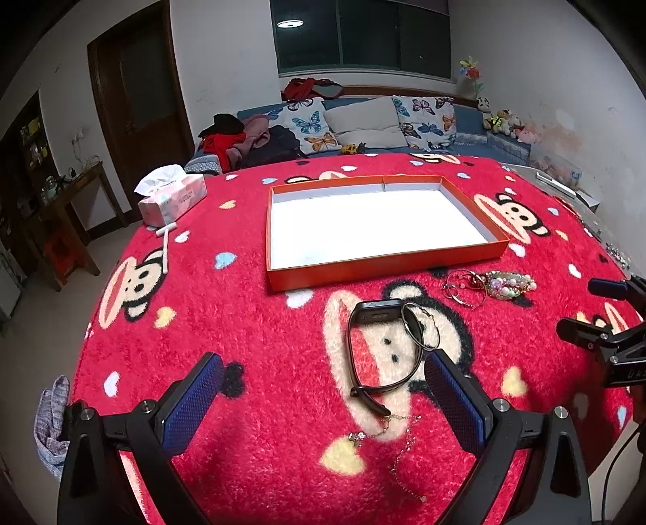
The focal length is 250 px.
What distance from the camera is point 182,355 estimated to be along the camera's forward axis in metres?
0.206

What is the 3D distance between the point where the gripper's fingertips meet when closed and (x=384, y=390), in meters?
0.075

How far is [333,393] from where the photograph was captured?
0.586ft

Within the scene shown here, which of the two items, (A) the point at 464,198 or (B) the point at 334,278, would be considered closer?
(B) the point at 334,278

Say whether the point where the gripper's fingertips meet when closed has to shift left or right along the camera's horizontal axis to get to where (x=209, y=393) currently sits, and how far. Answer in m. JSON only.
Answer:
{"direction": "left", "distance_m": 0.050}

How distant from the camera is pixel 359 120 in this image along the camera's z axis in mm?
1563

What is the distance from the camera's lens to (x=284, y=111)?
1465mm

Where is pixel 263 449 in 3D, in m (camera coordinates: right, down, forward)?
(-0.044, 0.123, 0.148)

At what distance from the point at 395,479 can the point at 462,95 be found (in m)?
3.321

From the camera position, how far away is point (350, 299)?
243 millimetres

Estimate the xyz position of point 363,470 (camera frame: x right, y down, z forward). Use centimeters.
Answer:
(2.8, 13.2, 13.5)

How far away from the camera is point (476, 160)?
53.2cm

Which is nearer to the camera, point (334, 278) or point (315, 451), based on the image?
point (315, 451)

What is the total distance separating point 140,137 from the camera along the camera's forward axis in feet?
5.071

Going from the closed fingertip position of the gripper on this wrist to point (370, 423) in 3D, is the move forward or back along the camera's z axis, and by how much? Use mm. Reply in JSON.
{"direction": "forward", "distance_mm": 29}

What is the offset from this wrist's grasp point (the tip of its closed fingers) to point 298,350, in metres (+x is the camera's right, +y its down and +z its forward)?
(-0.021, 0.025, 0.077)

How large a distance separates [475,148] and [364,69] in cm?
138.1

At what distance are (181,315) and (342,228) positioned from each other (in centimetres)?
22.6

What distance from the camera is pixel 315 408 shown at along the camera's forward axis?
0.171 meters

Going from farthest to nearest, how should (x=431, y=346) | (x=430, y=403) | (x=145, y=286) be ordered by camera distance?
(x=145, y=286) > (x=431, y=346) > (x=430, y=403)

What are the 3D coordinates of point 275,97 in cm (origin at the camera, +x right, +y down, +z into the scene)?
(-39.5, -148.7, 158.2)

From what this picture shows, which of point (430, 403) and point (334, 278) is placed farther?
point (334, 278)

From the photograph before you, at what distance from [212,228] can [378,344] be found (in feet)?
0.989

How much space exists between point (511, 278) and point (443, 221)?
0.134 metres

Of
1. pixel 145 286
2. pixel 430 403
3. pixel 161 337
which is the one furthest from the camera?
pixel 145 286

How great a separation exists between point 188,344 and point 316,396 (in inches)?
5.37

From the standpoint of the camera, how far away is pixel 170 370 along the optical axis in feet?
0.639
